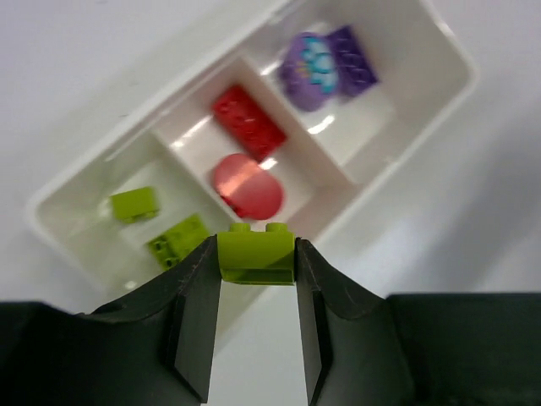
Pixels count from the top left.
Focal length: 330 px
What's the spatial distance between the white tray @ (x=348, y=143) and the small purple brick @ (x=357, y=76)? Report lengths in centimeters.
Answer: Roughly 6.3 centimeters.
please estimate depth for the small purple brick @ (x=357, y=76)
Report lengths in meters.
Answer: 0.315 meters.
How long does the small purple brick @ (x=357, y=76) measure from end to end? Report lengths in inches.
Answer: Somewhere around 2.4 inches.
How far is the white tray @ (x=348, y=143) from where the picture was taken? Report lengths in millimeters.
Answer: It's 329 millimeters away.
